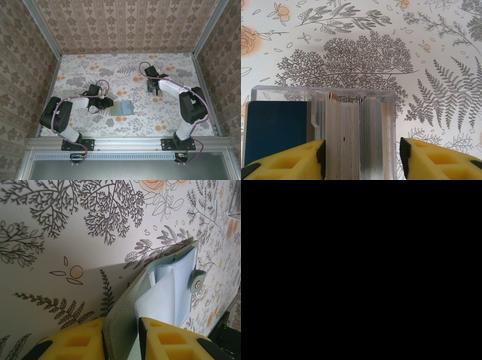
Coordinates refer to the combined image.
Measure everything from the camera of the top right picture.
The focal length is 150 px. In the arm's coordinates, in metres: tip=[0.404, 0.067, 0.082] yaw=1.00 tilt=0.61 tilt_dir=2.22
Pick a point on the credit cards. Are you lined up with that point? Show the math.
Credit cards: pixel (350, 135)
Where the gripper would land if lowered straight down: (363, 145)
Offset right in the image: about -0.008 m
Offset up in the image: about 0.008 m
Image right, in the arm's axes = (cos(yaw), sin(yaw)) = (cos(1.00), sin(1.00)) = (0.540, 0.841)
Image up, in the arm's axes = (-sin(yaw), cos(yaw)) = (-0.841, 0.540)
Move = offset right * image right + offset up * image up = -0.008 * (0.540, 0.841) + 0.008 * (-0.841, 0.540) = (-0.011, -0.002) m
Target = tip + move = (0.404, 0.067) + (-0.011, -0.002) = (0.393, 0.065) m
Distance to move = sqrt((-0.011)^2 + (-0.002)^2) = 0.011 m
Lined up (within 0.02 m)? 0.011 < 0.02, so yes
